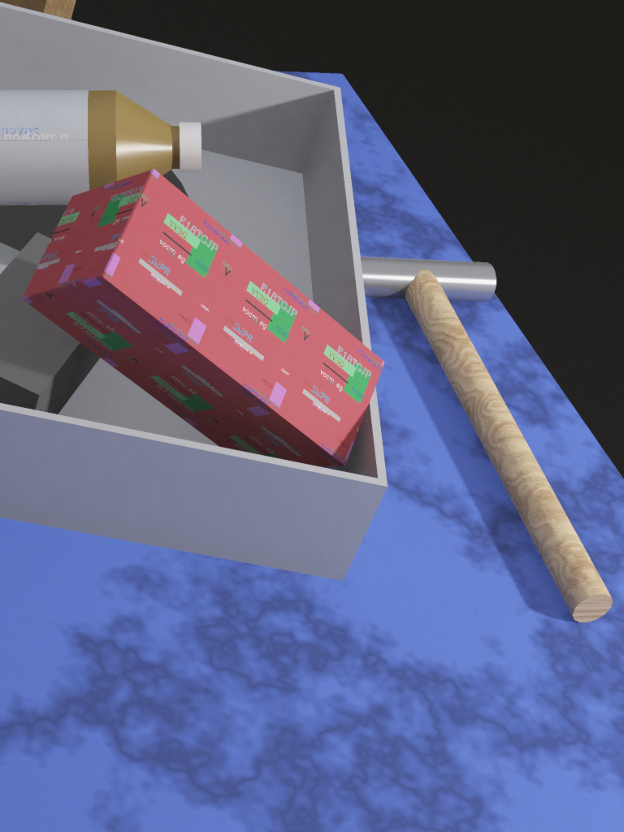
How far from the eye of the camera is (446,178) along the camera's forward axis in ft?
10.027

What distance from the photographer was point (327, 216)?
123.1cm

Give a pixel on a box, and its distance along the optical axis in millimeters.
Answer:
(204, 323), 969 millimeters

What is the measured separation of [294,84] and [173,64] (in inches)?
3.31

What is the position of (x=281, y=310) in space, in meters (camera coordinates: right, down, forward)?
(-0.016, -0.057, 1.006)

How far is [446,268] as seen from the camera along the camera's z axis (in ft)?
4.127

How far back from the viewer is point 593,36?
3.622 meters

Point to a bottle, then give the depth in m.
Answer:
[84, 144], 1.097 m

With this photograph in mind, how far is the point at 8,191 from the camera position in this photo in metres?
1.109

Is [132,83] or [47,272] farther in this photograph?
[132,83]

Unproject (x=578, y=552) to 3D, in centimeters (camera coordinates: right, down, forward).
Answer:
(15.5, 7.9, 108.3)

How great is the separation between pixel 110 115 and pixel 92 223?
0.150m

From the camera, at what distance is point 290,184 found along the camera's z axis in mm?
1318

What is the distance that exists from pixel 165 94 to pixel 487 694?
19.73 inches

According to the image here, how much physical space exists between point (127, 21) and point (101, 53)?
1.901 m

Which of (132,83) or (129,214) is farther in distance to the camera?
(132,83)

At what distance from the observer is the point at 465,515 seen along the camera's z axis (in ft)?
3.660

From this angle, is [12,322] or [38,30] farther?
[38,30]

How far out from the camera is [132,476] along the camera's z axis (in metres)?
0.980
